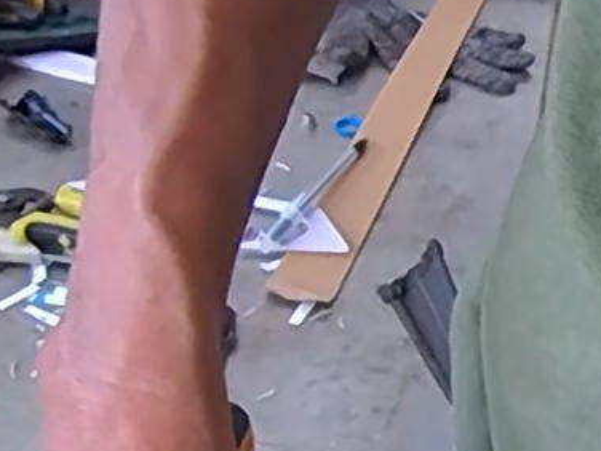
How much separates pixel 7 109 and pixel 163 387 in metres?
0.514

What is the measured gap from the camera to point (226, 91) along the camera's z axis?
29.6 cm

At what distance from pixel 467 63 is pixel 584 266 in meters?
0.591

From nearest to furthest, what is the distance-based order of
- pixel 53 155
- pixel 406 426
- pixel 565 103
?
pixel 565 103
pixel 406 426
pixel 53 155

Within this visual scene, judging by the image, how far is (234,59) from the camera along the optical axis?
30.0cm

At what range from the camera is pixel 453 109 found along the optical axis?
748 mm

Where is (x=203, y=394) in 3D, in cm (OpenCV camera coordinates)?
(-2.5, 4.4, 25.9)

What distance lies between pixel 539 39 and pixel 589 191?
29.23 inches

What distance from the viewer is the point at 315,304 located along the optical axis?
1.799 feet

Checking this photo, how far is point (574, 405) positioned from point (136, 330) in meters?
0.117

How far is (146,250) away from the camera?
0.269 metres

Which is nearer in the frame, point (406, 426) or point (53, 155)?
point (406, 426)

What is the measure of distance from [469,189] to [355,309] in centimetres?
15.8

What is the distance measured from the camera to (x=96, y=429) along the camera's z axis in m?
0.257

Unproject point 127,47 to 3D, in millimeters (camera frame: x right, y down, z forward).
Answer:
(-49, -51, 302)

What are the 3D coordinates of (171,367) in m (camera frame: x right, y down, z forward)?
(-0.032, 0.036, 0.258)

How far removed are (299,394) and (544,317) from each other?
24.2 cm

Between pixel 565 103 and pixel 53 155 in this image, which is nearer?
pixel 565 103

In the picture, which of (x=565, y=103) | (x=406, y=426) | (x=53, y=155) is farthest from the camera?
(x=53, y=155)

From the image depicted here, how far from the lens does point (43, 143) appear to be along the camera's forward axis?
696 mm

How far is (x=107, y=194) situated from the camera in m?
0.285

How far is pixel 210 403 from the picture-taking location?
260 millimetres
